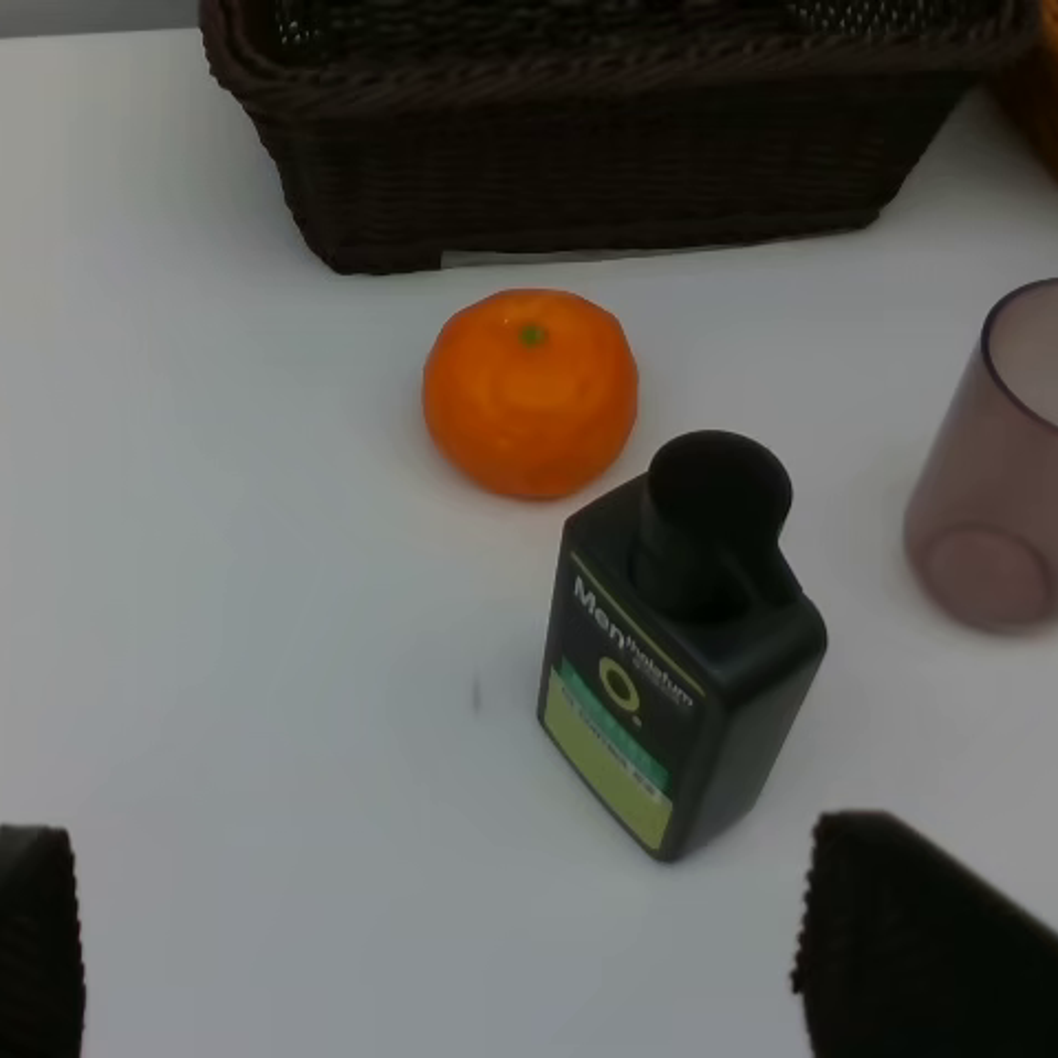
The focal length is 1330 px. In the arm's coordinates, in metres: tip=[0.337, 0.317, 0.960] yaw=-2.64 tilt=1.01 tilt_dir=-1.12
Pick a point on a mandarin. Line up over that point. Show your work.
Mandarin: at (527, 391)
Spot straight below the gripper: below the picture
Gap right in the picture ≈ 0.055 m
Gap up in the picture ≈ 0.240 m
Picture right, in the arm's axes = (cos(yaw), sin(yaw)) = (cos(-2.64), sin(-2.64)) = (-0.877, -0.481)
Picture up, in the arm's axes = (-sin(yaw), cos(yaw)) = (0.481, -0.877)
Move = gap right × picture right + gap up × picture up = 0.055 × (-0.877, -0.481) + 0.240 × (0.481, -0.877) = (0.067, -0.237) m
Goal = tip + move = (0.337, 0.317) + (0.067, -0.237) = (0.404, 0.080) m
Distance to move = √(0.067² + (-0.237)²) = 0.246 m
Lined up to begin with (within 0.02 m)? 0.246 ≥ 0.02, so no
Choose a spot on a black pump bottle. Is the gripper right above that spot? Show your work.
Black pump bottle: at (677, 662)
Spot straight below the gripper: below the picture
Gap right in the picture ≈ 0.075 m
Gap up in the picture ≈ 0.109 m
Picture right, in the arm's axes = (cos(yaw), sin(yaw)) = (cos(-2.64), sin(-2.64)) = (-0.877, -0.481)
Picture up, in the arm's axes = (-sin(yaw), cos(yaw)) = (0.481, -0.877)
Move = gap right × picture right + gap up × picture up = 0.075 × (-0.877, -0.481) + 0.109 × (0.481, -0.877) = (-0.013, -0.132) m
Goal = tip + move = (0.337, 0.317) + (-0.013, -0.132) = (0.324, 0.185) m
Distance to move = √((-0.013)² + (-0.132)²) = 0.133 m
Lined up (within 0.02 m)? 0.133 ≥ 0.02, so no
